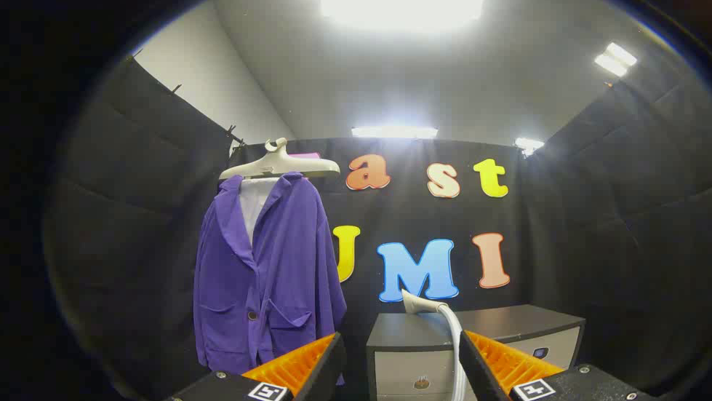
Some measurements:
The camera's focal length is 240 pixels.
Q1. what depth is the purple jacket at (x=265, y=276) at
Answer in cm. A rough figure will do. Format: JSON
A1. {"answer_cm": 47}

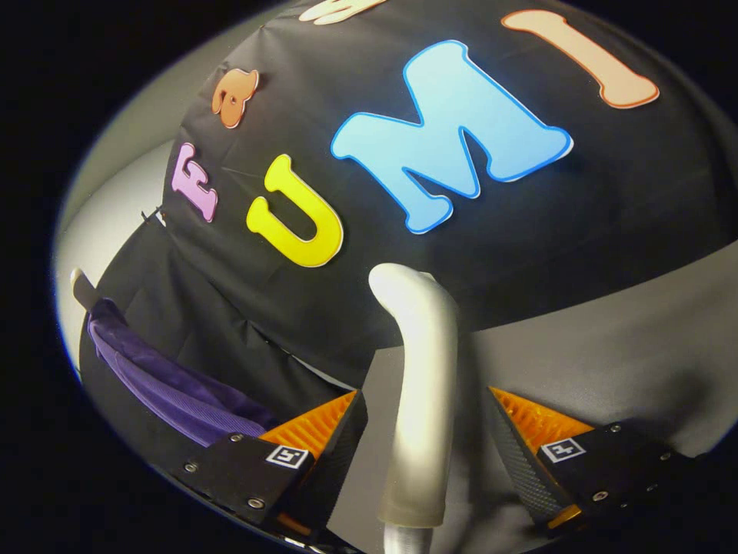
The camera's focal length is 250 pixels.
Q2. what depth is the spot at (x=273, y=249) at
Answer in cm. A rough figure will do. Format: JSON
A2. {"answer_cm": 73}

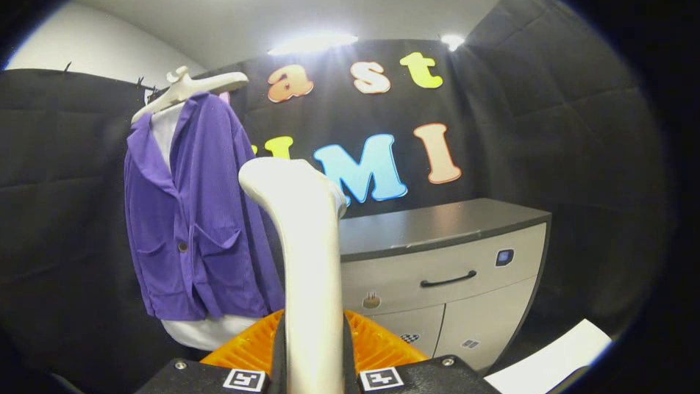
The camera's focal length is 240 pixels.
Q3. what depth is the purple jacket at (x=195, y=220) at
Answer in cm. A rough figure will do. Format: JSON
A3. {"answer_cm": 40}

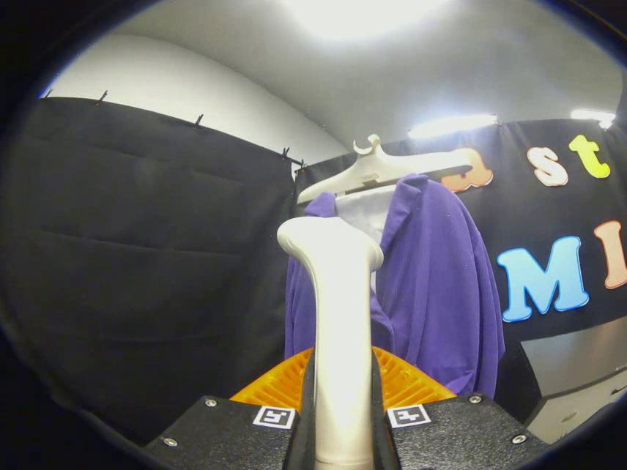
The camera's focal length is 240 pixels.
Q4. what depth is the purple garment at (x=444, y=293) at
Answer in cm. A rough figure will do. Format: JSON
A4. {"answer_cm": 30}

